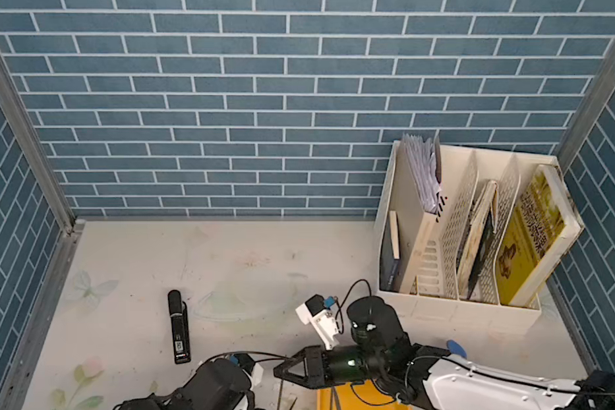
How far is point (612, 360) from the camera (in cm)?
98.1
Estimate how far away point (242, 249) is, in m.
1.18
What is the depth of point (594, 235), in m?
1.03
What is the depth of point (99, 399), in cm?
93.1
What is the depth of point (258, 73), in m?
0.97
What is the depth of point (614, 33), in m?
0.92
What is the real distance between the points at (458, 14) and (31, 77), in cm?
83.2
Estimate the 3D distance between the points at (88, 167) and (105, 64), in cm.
27.9
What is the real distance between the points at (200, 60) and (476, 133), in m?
0.62
